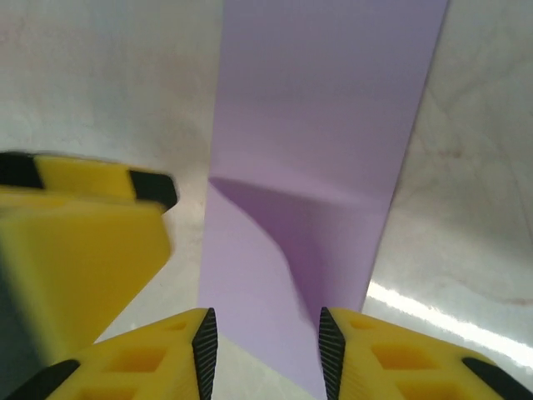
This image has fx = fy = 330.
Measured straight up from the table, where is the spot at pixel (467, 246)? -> ~0.0 cm
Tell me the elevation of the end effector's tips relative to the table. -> ~6.3 cm
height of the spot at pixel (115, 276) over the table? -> ~9.3 cm
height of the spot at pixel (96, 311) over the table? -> ~9.9 cm
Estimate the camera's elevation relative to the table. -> ~13.1 cm
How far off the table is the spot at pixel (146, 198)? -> ~3.7 cm
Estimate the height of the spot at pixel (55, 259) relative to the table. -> ~10.6 cm
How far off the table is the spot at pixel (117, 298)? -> ~9.4 cm
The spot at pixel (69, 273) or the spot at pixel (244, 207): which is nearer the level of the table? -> the spot at pixel (244, 207)
